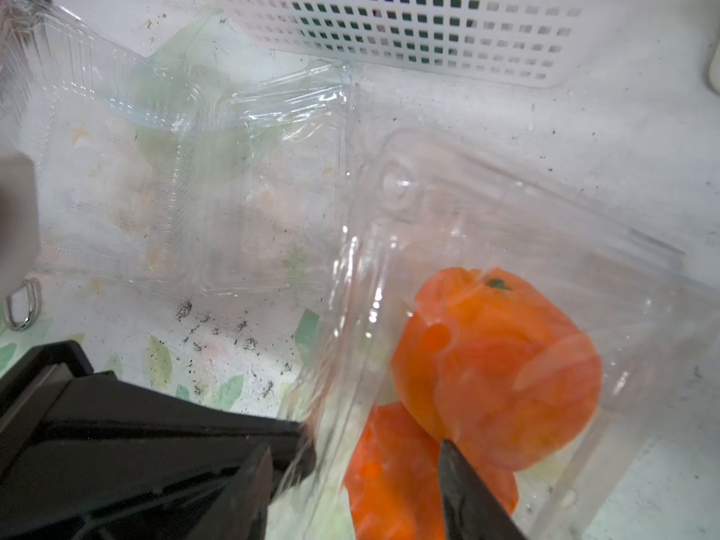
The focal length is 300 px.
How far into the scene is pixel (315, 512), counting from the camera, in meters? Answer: 0.199 m
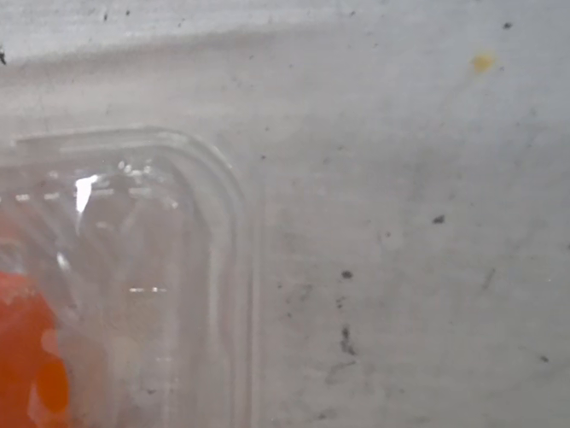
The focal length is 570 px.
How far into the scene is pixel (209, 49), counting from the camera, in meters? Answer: 0.172 m
